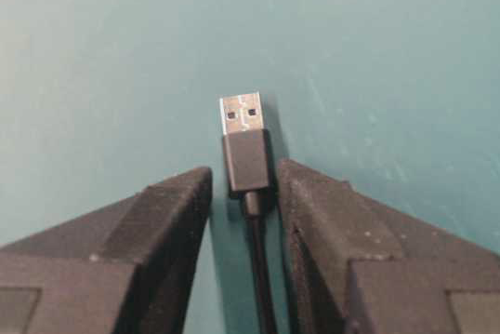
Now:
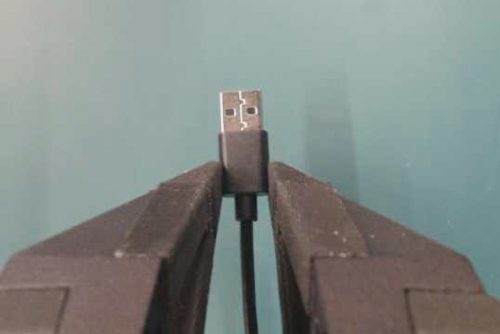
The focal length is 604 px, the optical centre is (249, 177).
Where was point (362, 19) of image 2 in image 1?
out of view
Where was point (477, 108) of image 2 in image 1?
out of view
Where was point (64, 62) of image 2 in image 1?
out of view
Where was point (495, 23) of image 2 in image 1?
out of view
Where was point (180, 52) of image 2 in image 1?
out of view
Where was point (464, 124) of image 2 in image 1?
out of view
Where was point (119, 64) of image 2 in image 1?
out of view
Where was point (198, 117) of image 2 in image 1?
out of view
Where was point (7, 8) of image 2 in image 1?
out of view
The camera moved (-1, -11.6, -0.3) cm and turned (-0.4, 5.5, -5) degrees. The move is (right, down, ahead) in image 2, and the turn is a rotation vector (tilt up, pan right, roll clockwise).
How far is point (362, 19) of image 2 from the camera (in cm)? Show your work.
Match in image 1: out of view, so can't triangulate
Depth by eye ≈ 21.8 cm
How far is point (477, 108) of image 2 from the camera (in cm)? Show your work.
Match in image 1: out of view, so can't triangulate
Depth by eye ≈ 20.3 cm
